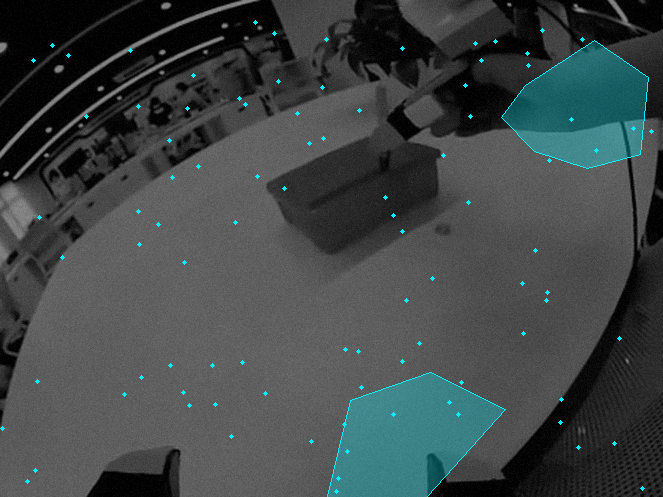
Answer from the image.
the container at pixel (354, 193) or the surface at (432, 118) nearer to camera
the surface at (432, 118)
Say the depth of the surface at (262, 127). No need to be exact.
approximately 928 mm
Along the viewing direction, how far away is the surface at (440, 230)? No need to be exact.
approximately 275 mm
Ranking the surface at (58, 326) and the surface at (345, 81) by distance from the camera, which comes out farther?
the surface at (345, 81)
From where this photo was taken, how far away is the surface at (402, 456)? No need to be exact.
approximately 133 mm
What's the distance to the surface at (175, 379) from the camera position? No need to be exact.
approximately 215 mm
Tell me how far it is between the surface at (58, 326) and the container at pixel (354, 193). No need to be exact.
approximately 561 mm
